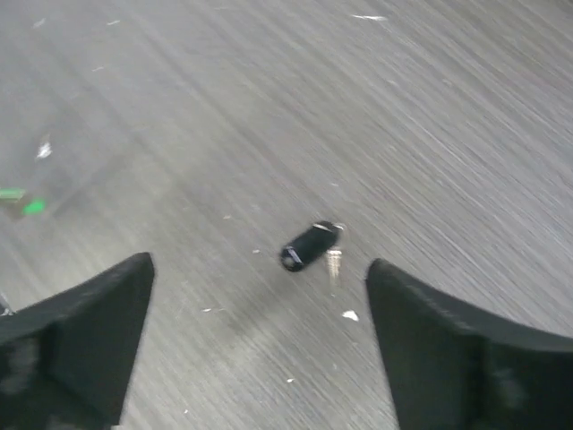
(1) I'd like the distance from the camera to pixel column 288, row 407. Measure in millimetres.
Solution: 270
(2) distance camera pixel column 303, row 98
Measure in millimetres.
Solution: 313
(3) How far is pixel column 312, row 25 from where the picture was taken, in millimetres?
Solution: 326
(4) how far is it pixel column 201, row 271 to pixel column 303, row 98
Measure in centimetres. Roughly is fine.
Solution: 16
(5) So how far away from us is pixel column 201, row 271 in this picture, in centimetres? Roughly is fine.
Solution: 29
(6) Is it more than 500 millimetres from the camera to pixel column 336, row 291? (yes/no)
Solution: no
